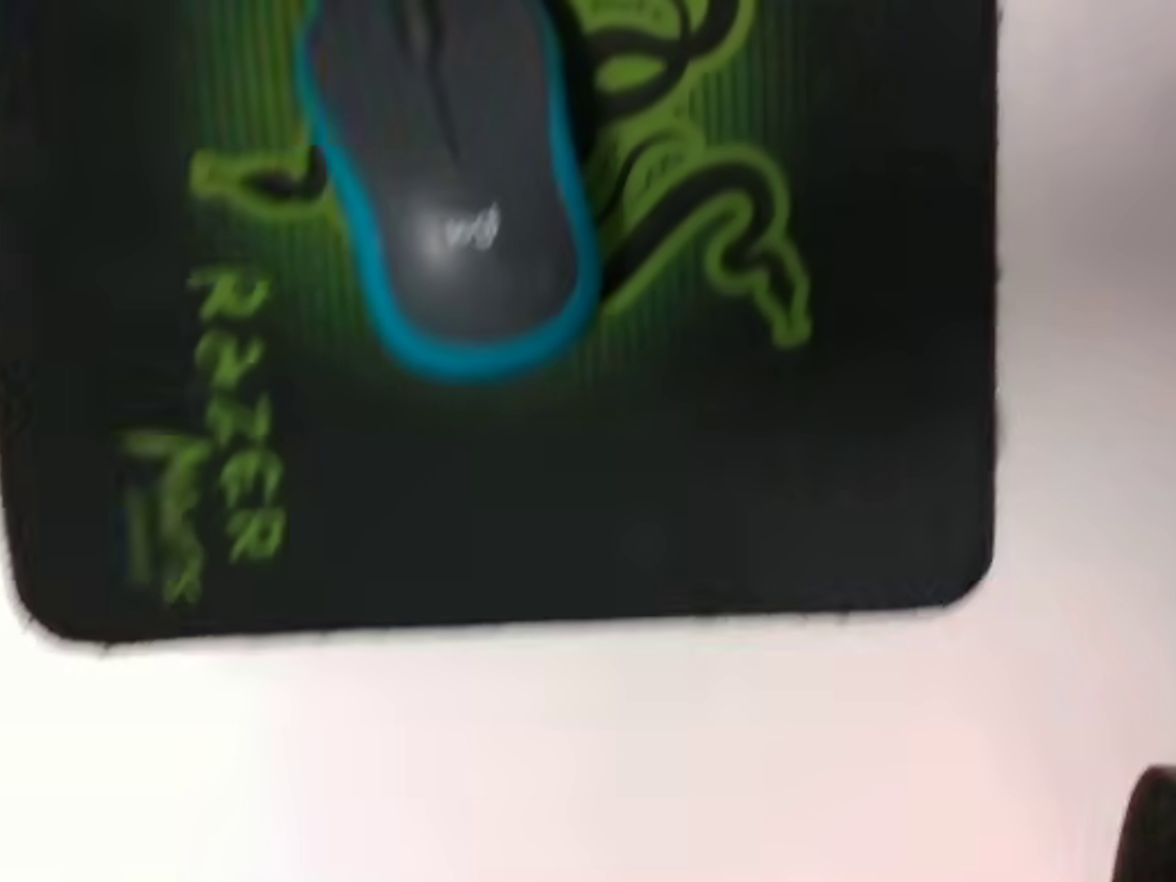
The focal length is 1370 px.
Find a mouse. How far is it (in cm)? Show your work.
Location: (433, 100)
Edges: (341, 202), (577, 155)
Size in pixels = √((577 - 341)² + (202 - 155)²) = 241 px
True size ≈ 5.3 cm
Distance from the camera = focal length × true size / size in pixels = 1370 × 5.3 / 241 = 30.1 cm
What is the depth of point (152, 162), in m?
0.334
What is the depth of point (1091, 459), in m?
0.353
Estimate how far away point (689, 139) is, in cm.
33.5
